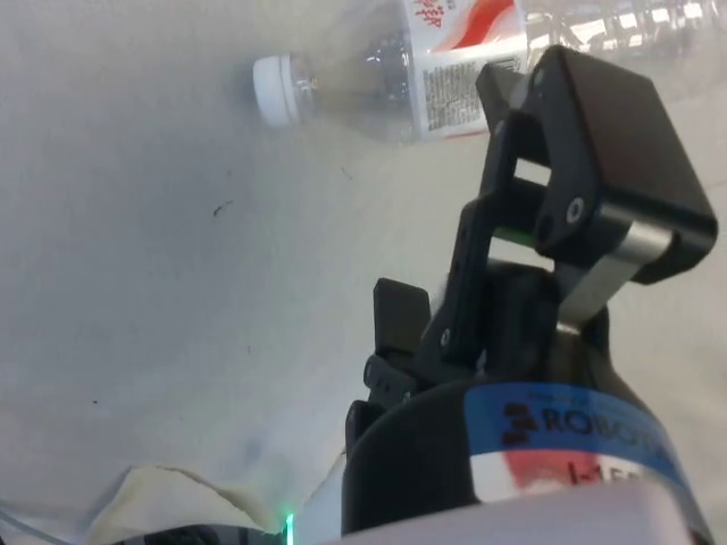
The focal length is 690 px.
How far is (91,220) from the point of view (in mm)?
420

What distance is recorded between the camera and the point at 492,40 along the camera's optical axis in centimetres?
29.5

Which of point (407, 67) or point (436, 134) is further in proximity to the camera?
point (436, 134)

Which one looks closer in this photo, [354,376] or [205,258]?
[205,258]

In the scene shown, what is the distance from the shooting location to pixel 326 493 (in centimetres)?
56.1

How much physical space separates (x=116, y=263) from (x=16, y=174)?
7.9 centimetres

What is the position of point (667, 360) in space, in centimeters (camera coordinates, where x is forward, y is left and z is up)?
(53.9, -23.4, -5.9)

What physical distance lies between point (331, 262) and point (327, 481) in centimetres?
21.5

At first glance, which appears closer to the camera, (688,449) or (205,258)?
(205,258)

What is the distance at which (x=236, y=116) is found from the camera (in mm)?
378

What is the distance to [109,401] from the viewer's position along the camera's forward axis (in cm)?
53.5

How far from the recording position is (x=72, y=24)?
34.0cm

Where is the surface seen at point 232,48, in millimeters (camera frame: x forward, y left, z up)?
(352, 67, 120)

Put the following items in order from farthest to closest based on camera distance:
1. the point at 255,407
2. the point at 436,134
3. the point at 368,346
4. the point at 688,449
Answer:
the point at 688,449
the point at 255,407
the point at 368,346
the point at 436,134

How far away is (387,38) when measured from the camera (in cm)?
30.8

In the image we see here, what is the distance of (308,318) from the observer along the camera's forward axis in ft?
1.597

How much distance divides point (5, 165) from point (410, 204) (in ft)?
0.765

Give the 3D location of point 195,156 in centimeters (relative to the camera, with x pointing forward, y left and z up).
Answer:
(39.3, 9.6, 7.3)

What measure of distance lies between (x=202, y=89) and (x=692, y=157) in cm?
28.5

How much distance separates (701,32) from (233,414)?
0.416 meters

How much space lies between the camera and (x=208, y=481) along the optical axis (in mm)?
612

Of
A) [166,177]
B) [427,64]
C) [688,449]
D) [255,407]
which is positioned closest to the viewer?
[427,64]
